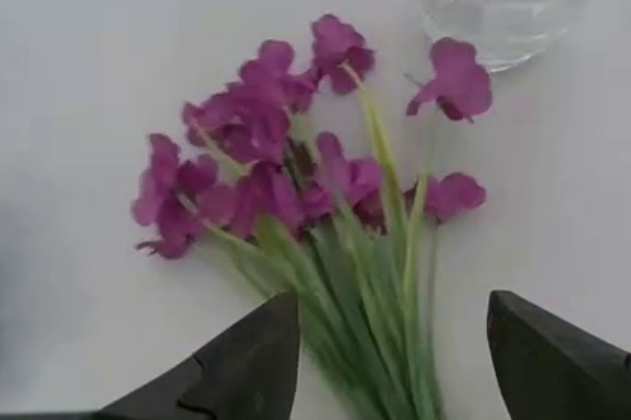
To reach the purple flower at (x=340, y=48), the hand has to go left.
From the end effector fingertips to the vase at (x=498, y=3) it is 13.9 centimeters.
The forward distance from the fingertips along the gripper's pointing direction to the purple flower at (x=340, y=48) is 14.6 centimeters.
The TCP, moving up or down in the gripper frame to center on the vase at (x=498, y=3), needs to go 7.3 centimeters up.
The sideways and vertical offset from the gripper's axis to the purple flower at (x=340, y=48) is 1.5 centimeters left and 5.6 centimeters up.
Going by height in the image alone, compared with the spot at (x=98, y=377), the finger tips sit higher.
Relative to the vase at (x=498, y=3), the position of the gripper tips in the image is lower.
